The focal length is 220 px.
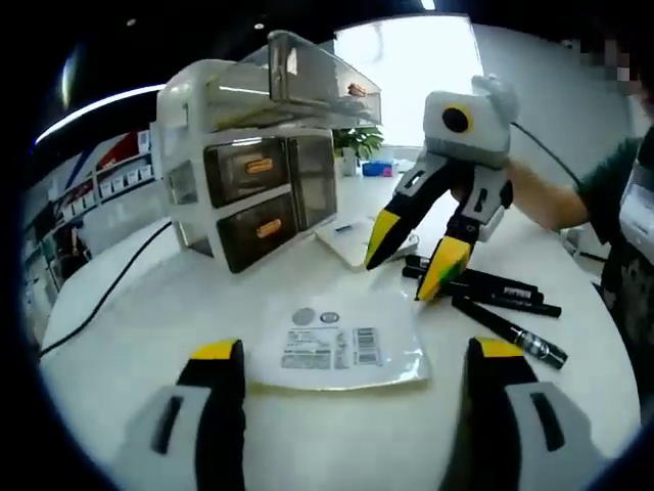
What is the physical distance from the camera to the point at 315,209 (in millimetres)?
313

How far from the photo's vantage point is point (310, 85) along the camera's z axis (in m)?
0.120

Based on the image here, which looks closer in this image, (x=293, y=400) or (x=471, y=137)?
(x=293, y=400)

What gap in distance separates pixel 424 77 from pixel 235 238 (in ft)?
8.206

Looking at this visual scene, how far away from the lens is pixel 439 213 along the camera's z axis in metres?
0.369

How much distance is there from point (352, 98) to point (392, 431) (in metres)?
0.259

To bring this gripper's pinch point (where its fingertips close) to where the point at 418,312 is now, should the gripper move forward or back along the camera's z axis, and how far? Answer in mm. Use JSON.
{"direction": "forward", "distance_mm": 28}

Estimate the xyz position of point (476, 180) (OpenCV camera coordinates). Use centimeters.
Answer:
(10.5, -5.9, 14.8)

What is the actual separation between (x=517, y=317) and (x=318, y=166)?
1.013 ft

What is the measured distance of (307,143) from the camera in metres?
0.267

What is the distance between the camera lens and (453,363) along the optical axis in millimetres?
107

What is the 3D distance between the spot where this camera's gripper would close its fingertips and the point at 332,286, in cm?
7.0

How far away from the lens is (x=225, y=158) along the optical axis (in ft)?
0.538

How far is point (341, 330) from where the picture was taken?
5.46 inches

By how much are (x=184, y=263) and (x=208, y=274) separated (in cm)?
8.0

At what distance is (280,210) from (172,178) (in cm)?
17.1

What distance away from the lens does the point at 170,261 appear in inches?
10.23

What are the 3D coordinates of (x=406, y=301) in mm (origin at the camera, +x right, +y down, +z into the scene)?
(45, 39, 164)

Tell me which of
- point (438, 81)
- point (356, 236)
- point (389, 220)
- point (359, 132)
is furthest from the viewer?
point (438, 81)

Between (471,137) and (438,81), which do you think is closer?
(471,137)

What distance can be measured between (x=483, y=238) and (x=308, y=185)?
0.765 feet

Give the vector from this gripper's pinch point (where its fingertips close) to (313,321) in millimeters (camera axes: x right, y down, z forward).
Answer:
(-23, -1, 23)

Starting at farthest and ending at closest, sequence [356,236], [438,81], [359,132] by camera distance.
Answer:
[438,81] > [359,132] > [356,236]

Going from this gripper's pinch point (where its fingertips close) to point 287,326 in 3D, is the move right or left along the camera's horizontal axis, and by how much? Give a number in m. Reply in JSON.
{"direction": "left", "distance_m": 0.042}

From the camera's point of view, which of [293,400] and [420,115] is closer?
[293,400]

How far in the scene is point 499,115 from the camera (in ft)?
0.366

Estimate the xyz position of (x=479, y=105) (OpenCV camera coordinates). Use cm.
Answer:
(9.8, -11.0, 11.1)
